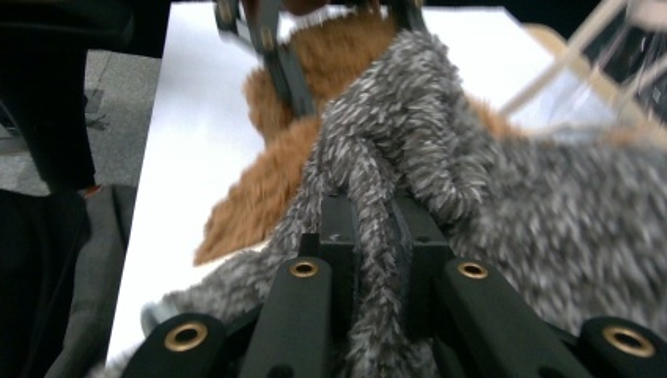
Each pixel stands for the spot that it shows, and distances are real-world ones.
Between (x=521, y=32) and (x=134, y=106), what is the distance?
1296mm

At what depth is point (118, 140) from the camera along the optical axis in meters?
1.166

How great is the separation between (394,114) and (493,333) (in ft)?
0.188

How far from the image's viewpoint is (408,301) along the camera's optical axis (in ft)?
0.240

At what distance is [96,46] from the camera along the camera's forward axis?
333 mm

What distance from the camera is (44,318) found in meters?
0.247

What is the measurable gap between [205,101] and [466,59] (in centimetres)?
32.5

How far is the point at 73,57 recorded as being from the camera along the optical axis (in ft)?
1.160

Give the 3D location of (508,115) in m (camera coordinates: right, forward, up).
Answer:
(0.154, 0.298, 0.064)

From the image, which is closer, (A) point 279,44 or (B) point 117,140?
(A) point 279,44

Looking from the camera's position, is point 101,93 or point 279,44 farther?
point 101,93

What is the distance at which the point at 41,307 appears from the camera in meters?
0.252

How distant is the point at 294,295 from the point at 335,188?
3.9 centimetres

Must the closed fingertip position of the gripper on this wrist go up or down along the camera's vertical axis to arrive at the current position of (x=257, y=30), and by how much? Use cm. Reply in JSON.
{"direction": "up", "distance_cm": 8.3}

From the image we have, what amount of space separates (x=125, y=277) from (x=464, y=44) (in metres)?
0.471

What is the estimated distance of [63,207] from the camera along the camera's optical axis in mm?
340

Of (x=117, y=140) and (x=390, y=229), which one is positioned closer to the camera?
(x=390, y=229)

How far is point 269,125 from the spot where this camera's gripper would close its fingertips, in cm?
9.0

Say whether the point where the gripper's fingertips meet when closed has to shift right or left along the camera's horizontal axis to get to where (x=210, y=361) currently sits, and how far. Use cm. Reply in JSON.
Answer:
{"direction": "left", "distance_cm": 2.7}

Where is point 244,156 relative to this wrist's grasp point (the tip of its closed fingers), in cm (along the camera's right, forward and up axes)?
(-8.3, 17.3, 3.3)

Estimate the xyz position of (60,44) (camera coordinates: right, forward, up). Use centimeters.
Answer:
(-25.8, 32.1, 13.6)

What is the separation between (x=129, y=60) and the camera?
1461mm

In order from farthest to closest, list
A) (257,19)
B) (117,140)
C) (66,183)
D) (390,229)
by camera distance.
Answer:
1. (117,140)
2. (66,183)
3. (257,19)
4. (390,229)

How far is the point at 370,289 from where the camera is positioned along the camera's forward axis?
78 mm

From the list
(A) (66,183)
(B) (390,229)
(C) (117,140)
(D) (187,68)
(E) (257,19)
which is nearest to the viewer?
(B) (390,229)

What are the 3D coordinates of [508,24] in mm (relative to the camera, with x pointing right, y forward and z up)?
(273, 528, 256)
